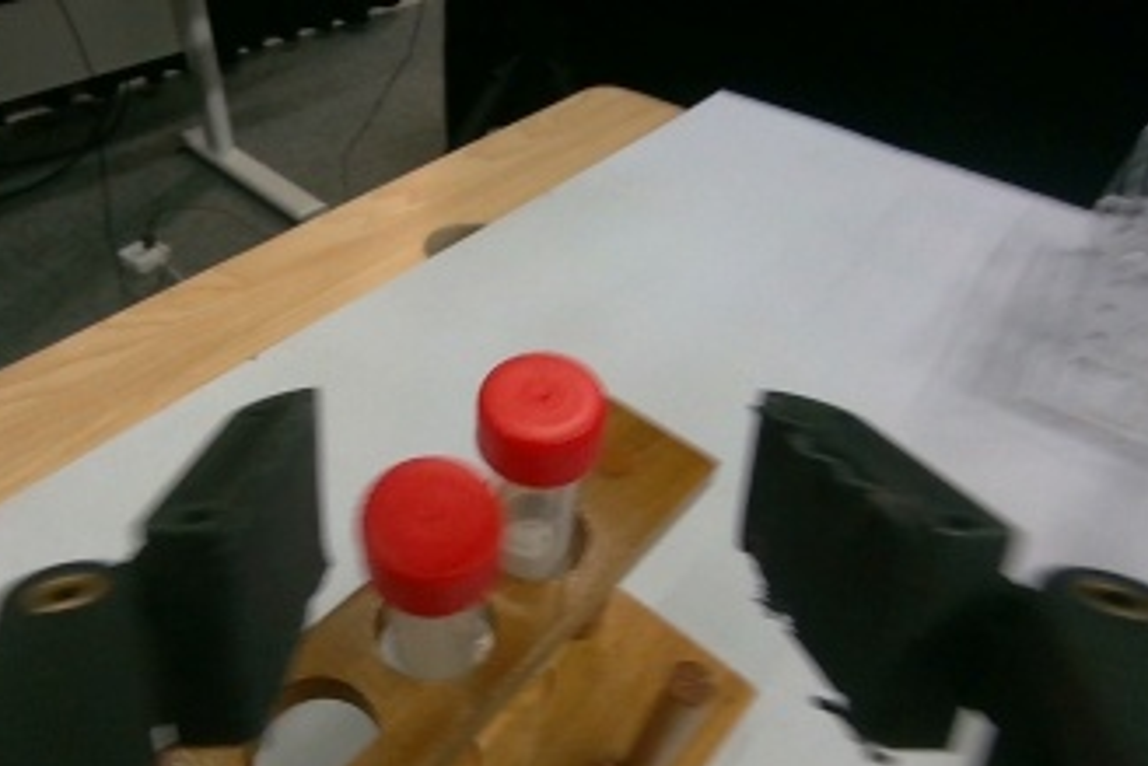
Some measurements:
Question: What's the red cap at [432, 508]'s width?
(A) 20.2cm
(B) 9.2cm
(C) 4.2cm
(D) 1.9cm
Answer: D

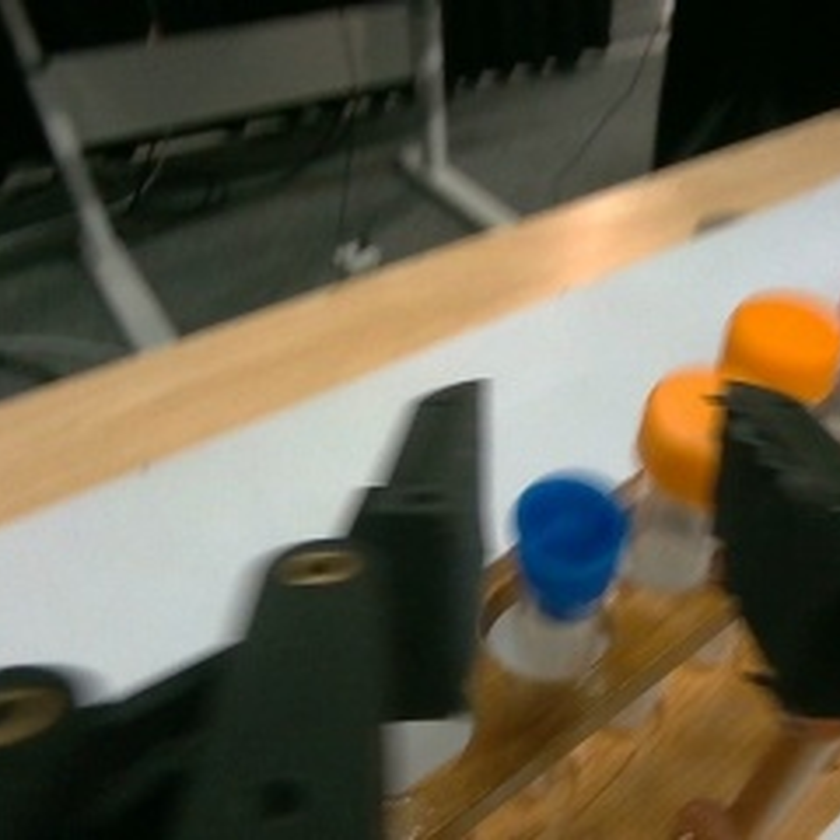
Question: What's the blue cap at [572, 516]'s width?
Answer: 1.4cm

